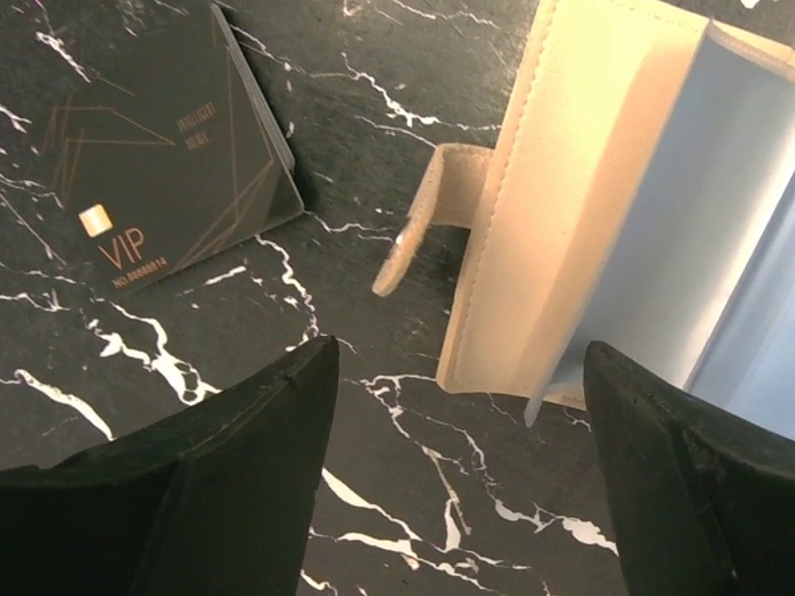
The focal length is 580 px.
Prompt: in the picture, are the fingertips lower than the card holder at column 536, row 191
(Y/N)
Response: Y

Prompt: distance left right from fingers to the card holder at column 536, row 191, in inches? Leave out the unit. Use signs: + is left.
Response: -0.8

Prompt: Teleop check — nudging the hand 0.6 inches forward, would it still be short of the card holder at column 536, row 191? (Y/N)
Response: Y

